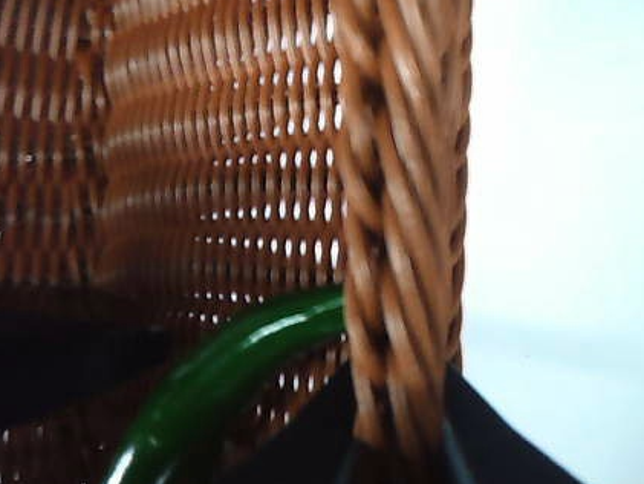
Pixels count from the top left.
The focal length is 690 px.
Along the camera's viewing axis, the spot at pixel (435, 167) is 9.2 cm out.
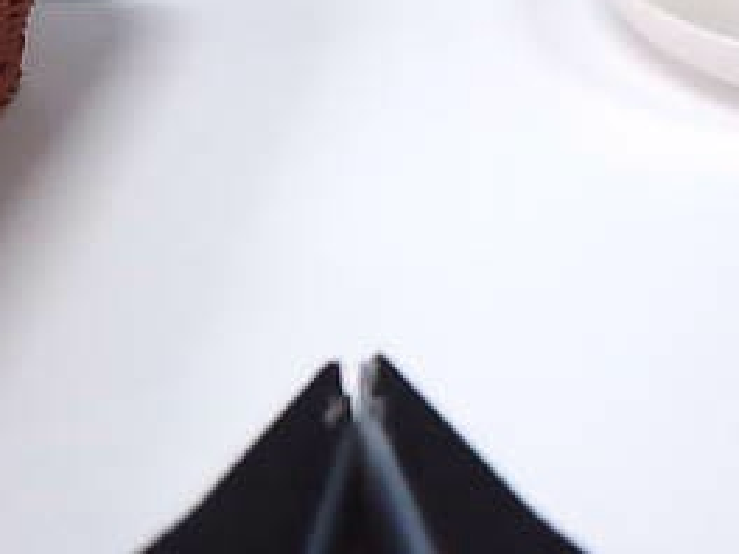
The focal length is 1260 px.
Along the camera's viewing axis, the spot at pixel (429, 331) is 31.1 cm out.
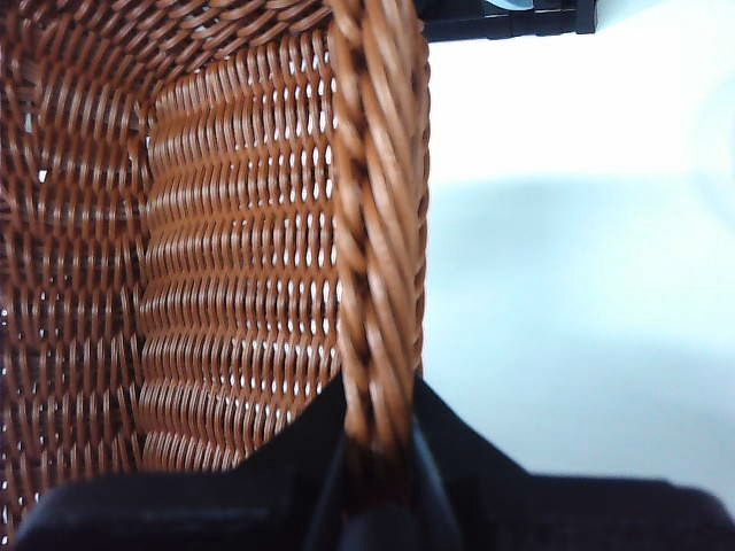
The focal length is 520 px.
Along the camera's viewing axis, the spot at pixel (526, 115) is 45.0 cm out.
